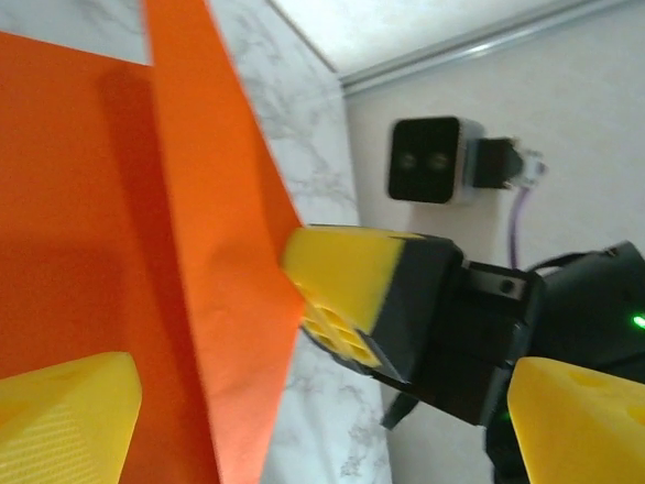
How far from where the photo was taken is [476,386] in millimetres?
164

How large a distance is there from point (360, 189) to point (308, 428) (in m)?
0.440

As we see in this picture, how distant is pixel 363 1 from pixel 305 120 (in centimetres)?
18.5

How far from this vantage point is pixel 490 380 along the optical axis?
161 mm

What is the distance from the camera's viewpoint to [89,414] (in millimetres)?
75

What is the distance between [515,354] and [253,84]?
42.3 cm

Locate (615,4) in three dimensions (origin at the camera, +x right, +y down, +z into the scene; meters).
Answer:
(0.423, -0.342, 0.620)

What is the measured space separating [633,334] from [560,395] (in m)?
0.173

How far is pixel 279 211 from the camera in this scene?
14.0 centimetres

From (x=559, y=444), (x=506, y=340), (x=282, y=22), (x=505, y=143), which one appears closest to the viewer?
(x=559, y=444)

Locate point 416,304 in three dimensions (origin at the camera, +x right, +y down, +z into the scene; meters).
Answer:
(0.035, 0.023, 0.159)

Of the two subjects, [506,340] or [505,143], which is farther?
[505,143]

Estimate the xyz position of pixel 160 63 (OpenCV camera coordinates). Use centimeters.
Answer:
(-4.0, -4.4, 10.4)

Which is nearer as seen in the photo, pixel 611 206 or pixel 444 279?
pixel 444 279

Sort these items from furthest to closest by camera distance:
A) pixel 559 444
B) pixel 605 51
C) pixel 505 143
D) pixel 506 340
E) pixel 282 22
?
1. pixel 605 51
2. pixel 282 22
3. pixel 505 143
4. pixel 506 340
5. pixel 559 444

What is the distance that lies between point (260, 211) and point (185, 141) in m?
0.032

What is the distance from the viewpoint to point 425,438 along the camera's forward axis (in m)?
0.693

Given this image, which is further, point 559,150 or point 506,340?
point 559,150

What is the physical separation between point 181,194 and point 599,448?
106 millimetres

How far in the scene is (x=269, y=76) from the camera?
52.8 cm

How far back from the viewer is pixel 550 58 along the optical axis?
2.190 ft

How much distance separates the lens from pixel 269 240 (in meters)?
0.139

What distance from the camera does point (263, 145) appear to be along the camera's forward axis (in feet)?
0.427
